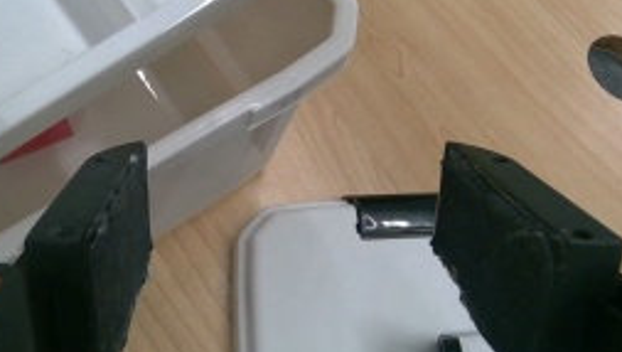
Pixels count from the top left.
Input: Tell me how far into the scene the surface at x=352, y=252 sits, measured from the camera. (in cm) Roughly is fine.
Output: 25 cm from the camera.
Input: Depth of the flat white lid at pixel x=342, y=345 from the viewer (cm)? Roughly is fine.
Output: Somewhere near 24 cm.
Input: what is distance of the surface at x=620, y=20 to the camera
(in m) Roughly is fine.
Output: Around 0.38 m.
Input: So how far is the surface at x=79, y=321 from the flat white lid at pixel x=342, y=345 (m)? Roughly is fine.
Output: It comes to 0.18 m.
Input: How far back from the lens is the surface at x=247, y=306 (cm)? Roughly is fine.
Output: Depth: 24 cm.
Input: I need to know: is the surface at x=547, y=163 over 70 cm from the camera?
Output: no
